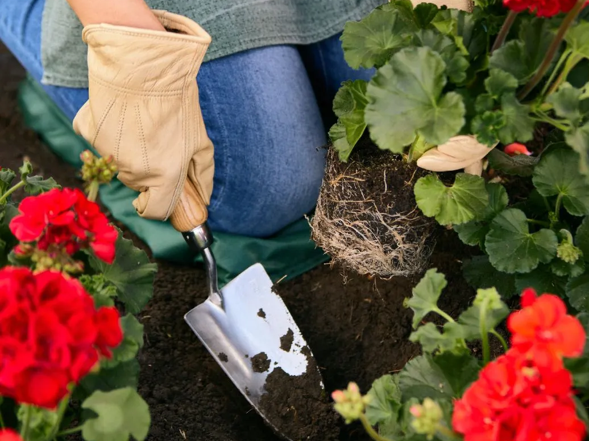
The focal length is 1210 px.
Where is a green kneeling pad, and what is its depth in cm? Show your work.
Location: (162, 234)
Edge pixels: (19, 105), (294, 277)
Apparent span = √((294 − 19)² + (277 − 105)²) = 324 px
True span ≈ 31.1 cm
Depth = focal length × true span / apparent span = 1210 × 31.1 / 324 = 116.1 cm
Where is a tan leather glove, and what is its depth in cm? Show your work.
Location: (149, 110)
Edge pixels: (135, 28), (167, 217)
Apparent span = √((167 − 135)² + (217 − 28)²) = 192 px
True span ≈ 15.2 cm
Depth = focal length × true span / apparent span = 1210 × 15.2 / 192 = 95.8 cm
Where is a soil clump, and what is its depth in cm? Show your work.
Location: (373, 215)
Edge pixels: (332, 147), (404, 276)
Apparent span = √((404 − 332)² + (276 − 147)²) = 148 px
True span ≈ 12.0 cm
Depth = focal length × true span / apparent span = 1210 × 12.0 / 148 = 98.1 cm
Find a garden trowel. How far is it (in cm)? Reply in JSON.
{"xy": [252, 336], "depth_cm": 104.8}
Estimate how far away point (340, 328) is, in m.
1.079
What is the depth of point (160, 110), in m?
0.964
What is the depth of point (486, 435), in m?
0.712
